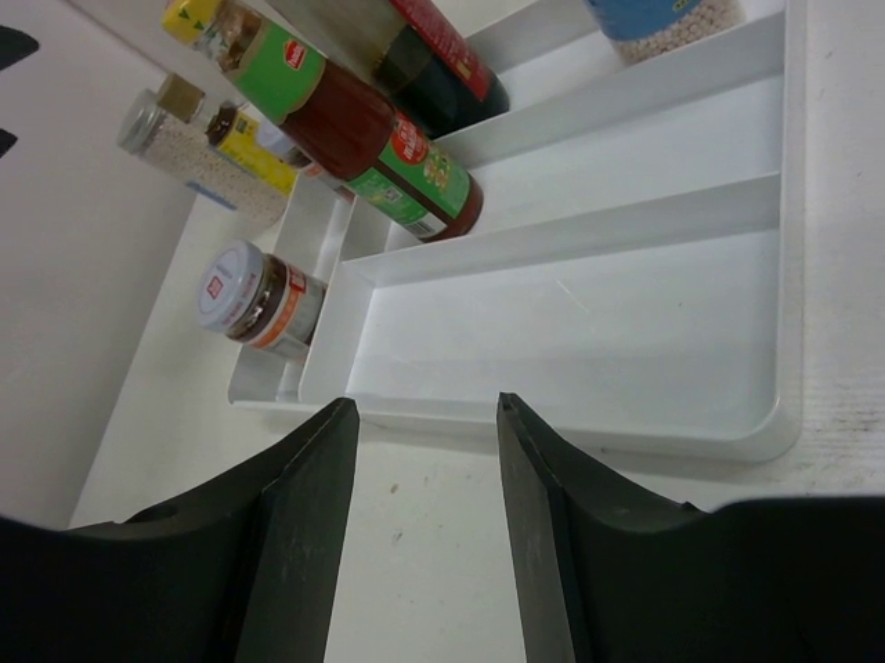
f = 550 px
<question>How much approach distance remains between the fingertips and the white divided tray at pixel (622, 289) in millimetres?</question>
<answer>103</answer>
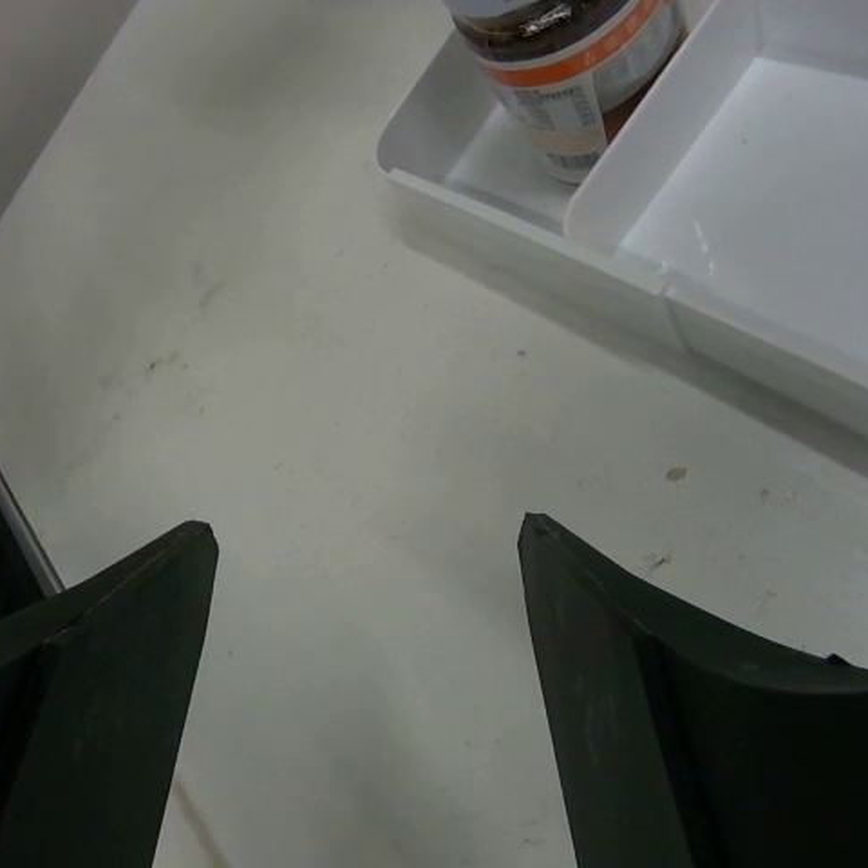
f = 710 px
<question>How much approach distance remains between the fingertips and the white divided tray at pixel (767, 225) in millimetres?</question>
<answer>109</answer>
